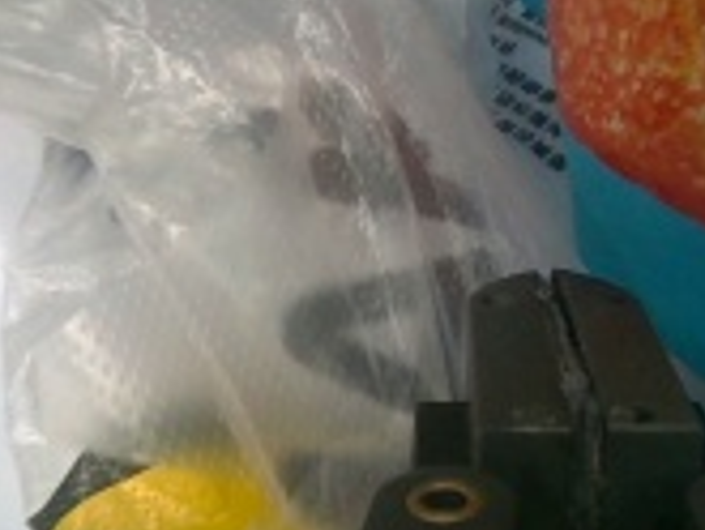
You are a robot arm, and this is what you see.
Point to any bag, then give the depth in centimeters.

column 185, row 151, 13.7 centimeters

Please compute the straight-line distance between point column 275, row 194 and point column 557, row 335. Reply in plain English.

The real-world distance between point column 275, row 194 and point column 557, row 335 is approximately 5.5 centimeters.

